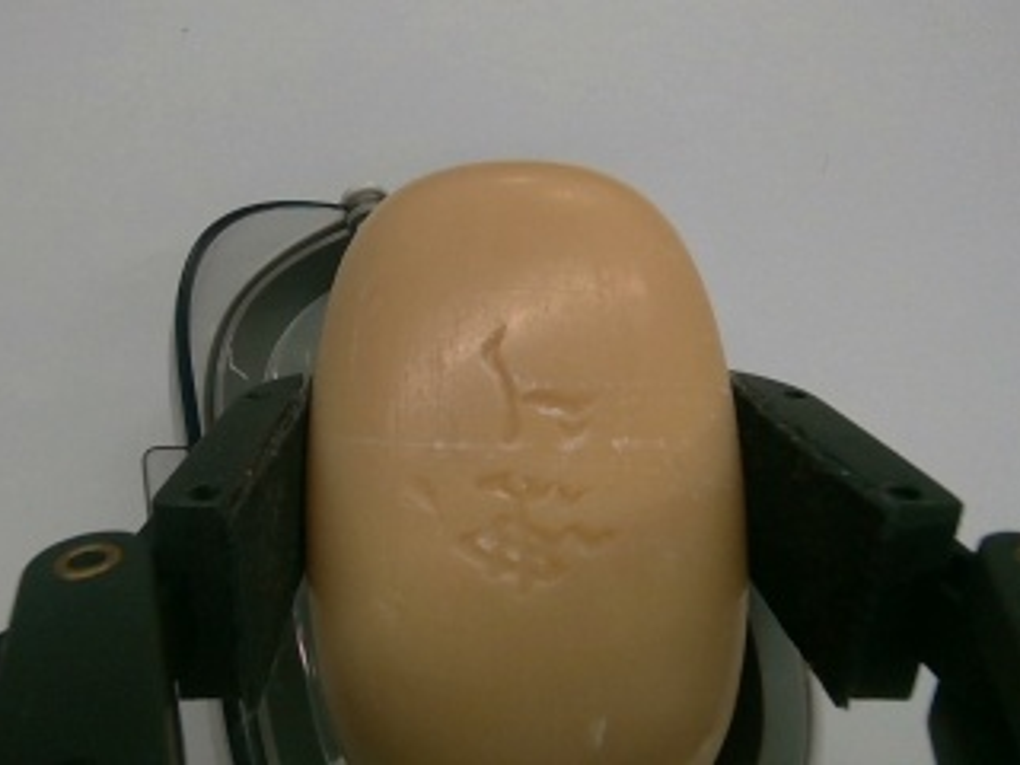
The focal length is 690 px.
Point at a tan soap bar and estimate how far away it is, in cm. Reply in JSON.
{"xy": [530, 578], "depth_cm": 6.9}
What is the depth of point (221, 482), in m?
0.07
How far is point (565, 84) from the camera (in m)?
0.23
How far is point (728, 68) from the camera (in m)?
0.24
